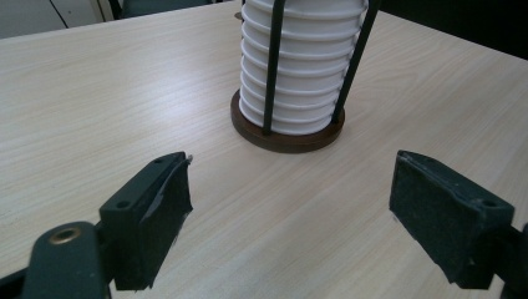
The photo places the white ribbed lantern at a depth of 17.9 cm.
